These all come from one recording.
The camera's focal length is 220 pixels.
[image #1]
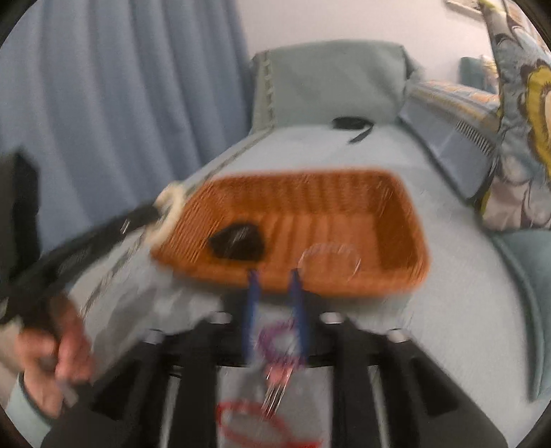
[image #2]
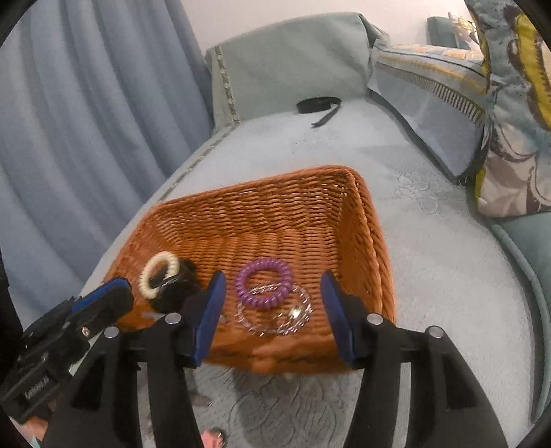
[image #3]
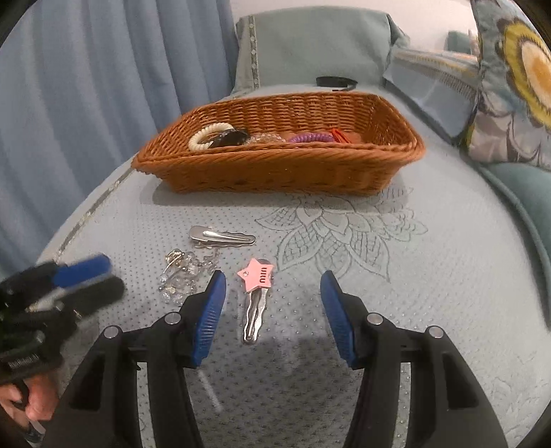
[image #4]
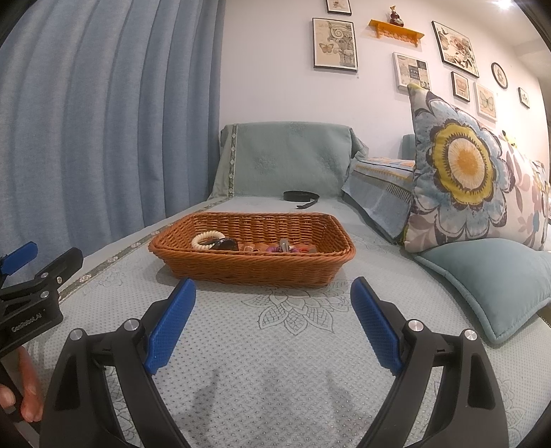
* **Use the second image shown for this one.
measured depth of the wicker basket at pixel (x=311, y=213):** 24.5 centimetres.
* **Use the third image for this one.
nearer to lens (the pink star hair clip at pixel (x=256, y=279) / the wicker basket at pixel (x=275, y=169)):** The pink star hair clip.
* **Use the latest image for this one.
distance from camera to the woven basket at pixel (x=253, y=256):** 25.7 centimetres.
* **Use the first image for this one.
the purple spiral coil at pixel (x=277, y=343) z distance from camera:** 18.1 centimetres.
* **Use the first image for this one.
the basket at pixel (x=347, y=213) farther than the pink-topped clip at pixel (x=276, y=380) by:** 15.7 centimetres.
